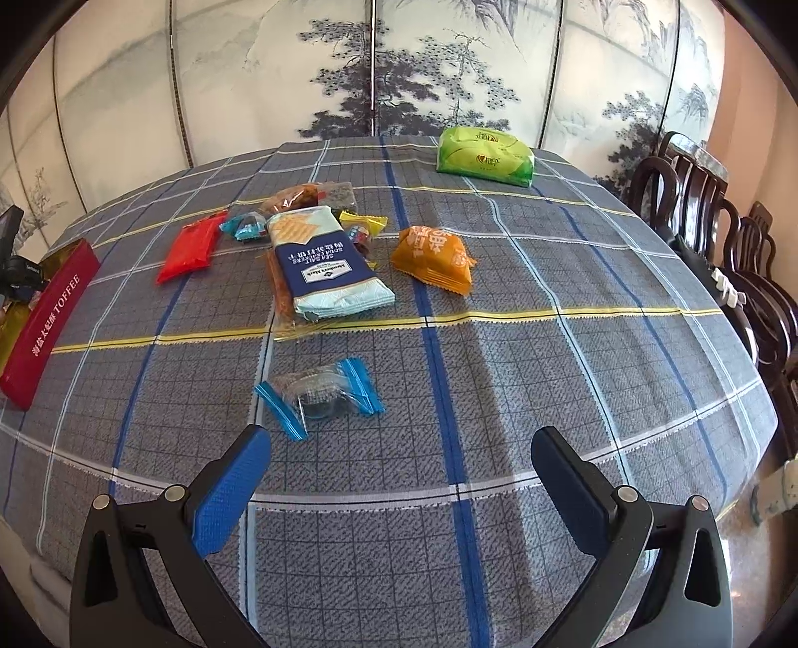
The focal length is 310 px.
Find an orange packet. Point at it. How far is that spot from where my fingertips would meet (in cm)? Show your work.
Where the fingertips would meet: at (403, 422), depth ~ 12.9 cm
Orange packet: at (430, 255), depth ~ 20.5 cm
Forward = object depth - fingertip depth = 20.5 - 12.9 = 7.6 cm
Right of the fingertips ~ 1.9 cm
Down from the fingertips ~ -9.3 cm
Straight-line distance = sqrt(forward**2 + right**2 + down**2) = sqrt(7.6**2 + 1.9**2 + (-9.3)**2) = 12.2 cm
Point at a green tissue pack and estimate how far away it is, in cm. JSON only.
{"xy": [489, 154], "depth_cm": 34.8}
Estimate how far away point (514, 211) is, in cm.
30.5
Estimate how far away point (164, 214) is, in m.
0.331
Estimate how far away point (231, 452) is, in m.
0.080
